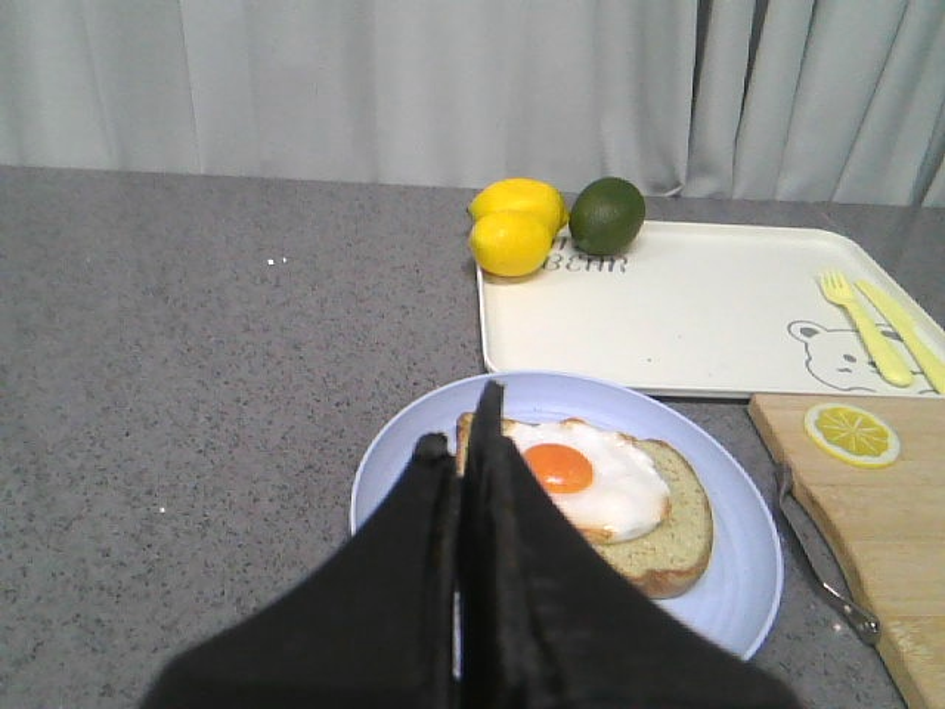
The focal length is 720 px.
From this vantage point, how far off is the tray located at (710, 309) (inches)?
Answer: Looks like 24.2 inches.
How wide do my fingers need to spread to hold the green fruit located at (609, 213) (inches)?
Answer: Somewhere near 2.6 inches.
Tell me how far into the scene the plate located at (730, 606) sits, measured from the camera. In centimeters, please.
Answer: The depth is 36.5 centimeters.
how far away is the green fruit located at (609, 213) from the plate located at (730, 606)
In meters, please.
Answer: Around 0.369 meters, point to point.
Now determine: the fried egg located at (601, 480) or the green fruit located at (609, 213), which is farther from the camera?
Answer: The green fruit, I'd say.
